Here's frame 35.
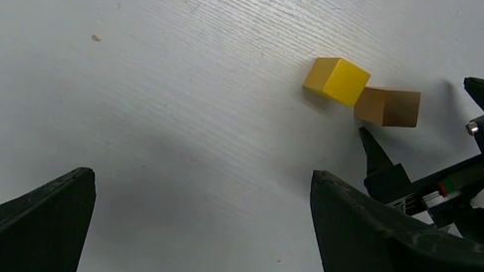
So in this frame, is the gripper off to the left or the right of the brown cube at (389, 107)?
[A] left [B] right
A
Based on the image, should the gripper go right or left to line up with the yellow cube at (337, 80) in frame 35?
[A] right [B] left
A
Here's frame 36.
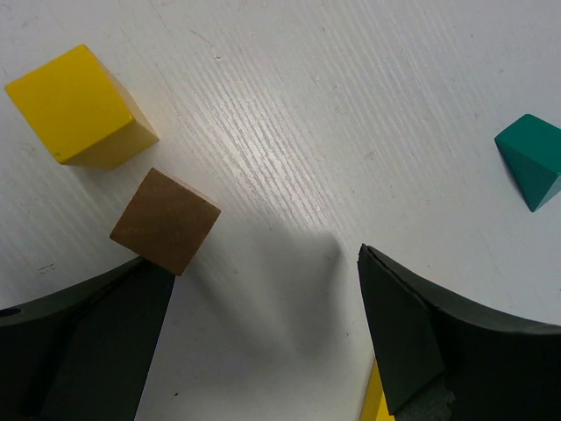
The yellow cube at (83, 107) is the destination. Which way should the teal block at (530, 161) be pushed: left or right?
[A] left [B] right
A
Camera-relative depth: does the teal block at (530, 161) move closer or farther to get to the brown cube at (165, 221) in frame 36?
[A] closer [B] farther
A
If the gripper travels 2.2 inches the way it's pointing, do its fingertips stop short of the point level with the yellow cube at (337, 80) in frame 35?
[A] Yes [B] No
A
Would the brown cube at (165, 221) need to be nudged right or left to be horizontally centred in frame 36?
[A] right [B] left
A
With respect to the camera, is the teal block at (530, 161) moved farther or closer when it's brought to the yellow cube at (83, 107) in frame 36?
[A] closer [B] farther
A
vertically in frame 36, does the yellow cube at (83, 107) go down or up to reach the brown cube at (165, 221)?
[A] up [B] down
B
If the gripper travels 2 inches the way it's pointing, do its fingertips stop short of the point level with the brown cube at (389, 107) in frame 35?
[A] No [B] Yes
B
